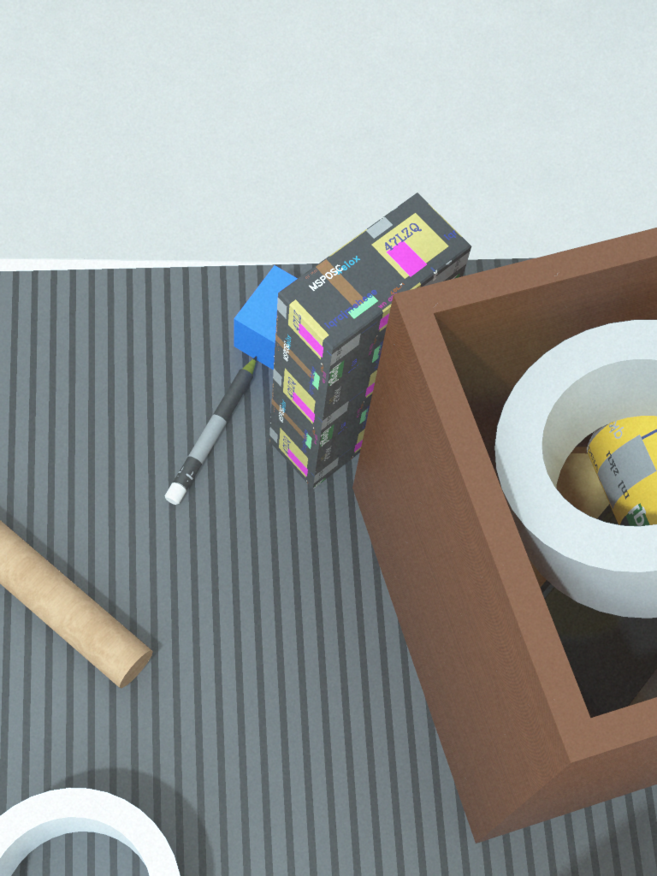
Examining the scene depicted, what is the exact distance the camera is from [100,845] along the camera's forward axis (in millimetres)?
703

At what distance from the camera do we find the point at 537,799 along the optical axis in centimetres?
60.1

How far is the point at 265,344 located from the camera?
0.789m

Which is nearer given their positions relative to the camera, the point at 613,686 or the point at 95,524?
the point at 613,686

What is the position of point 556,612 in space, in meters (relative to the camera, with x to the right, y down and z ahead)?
(0.106, 0.081, 0.661)

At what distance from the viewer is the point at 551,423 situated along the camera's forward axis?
23.26 inches

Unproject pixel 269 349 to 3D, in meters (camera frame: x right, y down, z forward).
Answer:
(-0.033, -0.049, 0.792)

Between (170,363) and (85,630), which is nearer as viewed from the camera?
(85,630)

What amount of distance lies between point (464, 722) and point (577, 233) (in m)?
1.230

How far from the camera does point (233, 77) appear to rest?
6.123 feet

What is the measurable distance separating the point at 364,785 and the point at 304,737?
0.039m

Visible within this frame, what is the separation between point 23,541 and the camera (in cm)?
74.2

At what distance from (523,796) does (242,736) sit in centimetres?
18.4

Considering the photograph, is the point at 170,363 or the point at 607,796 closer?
the point at 607,796

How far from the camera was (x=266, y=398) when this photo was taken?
2.640 ft

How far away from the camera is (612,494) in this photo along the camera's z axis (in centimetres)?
64.6

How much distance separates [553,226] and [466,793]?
1.208m
